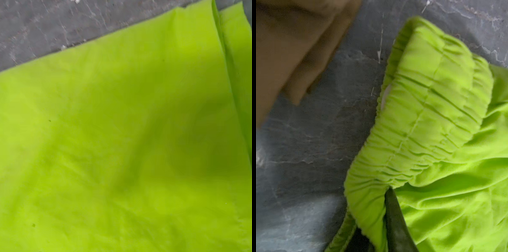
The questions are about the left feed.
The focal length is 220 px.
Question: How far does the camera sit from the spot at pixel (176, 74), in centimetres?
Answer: Maybe 18.9cm.

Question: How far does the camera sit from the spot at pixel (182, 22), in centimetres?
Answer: Maybe 19.8cm.

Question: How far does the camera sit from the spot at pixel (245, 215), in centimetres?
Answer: Maybe 15.3cm.

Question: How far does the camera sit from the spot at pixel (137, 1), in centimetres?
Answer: Maybe 22.8cm.

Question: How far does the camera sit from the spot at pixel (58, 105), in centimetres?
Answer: Maybe 21.9cm.

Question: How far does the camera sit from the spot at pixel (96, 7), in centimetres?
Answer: Maybe 24.5cm.

